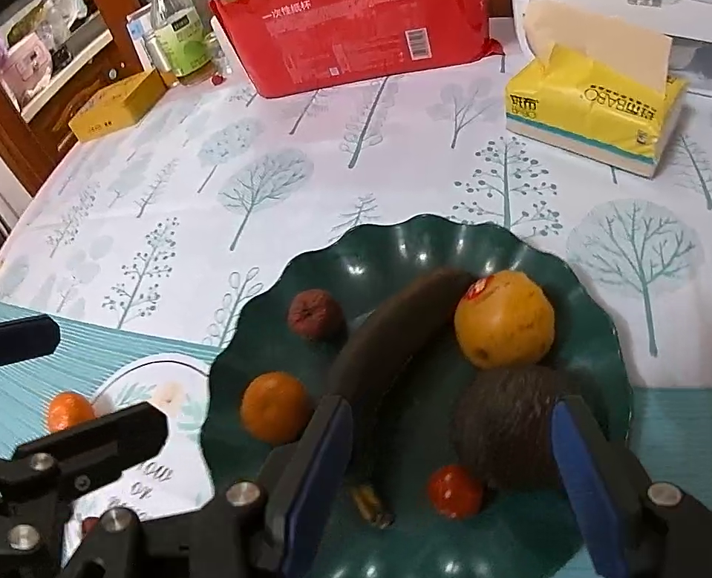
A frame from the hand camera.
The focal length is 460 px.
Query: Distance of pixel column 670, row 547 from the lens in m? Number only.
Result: 0.053
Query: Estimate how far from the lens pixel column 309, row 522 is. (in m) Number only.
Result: 0.084
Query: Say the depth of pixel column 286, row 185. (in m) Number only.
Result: 0.402
